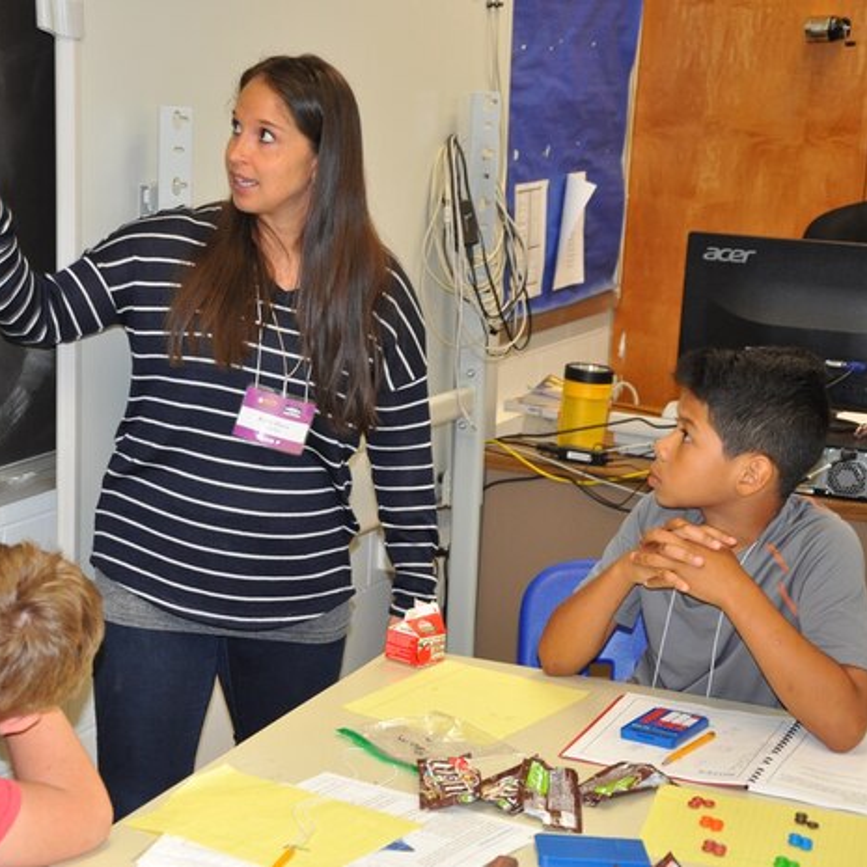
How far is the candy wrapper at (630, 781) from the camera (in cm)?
184.7
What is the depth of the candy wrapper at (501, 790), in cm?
180.0
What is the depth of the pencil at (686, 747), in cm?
199.3
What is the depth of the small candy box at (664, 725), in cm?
203.3
